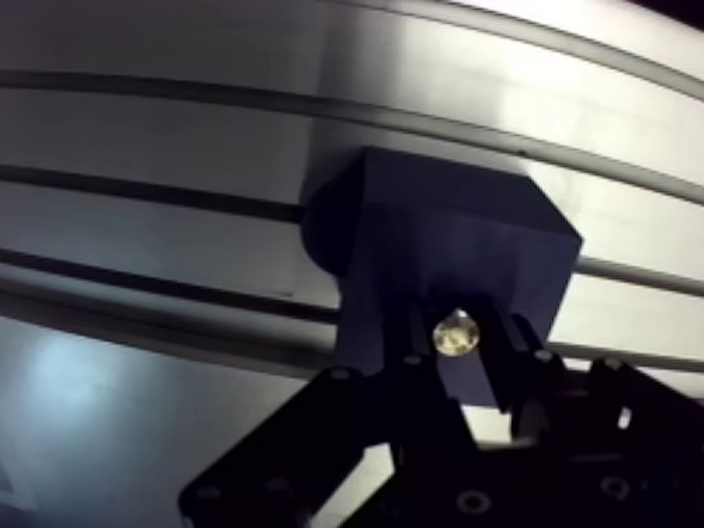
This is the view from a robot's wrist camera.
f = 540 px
How far is the point at <184, 281> from me, looking through this camera? Report lengths in m.
0.259
Checking: how far is the point at <342, 325> from my camera right now? Report lengths in m.
0.183
I want to know how far the point at <135, 468> is from the camera. Report lengths in m.
0.308
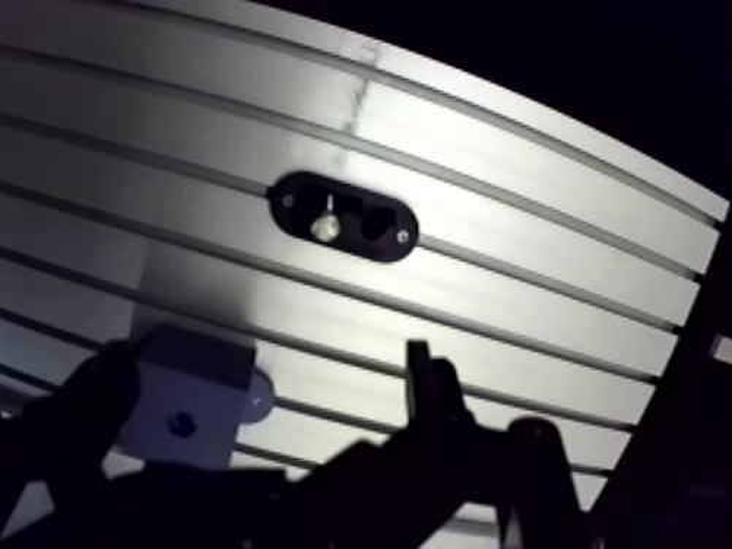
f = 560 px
How far is the point at <180, 102> from me, looking through this camera? Report lengths in m.
0.357
Checking: how far is the point at <456, 272> from my camera right now? Report lengths in m.
0.406
I want to know how far the point at <6, 330> is from the camera. Report lengths in m.
0.381
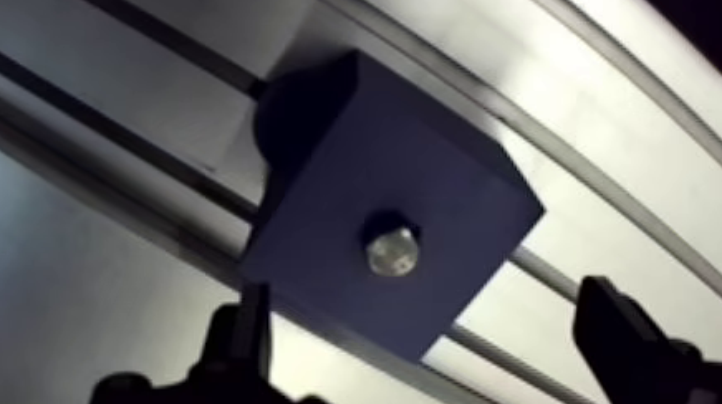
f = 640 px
How far is the point at <192, 221> from me, looking through this camera? Report lengths in m.
0.282
Checking: how far is the point at <322, 290> from my camera right now? Report lengths in m.
0.212
I want to know how far the point at <393, 249> is from the camera. Report lengths in m.
0.199
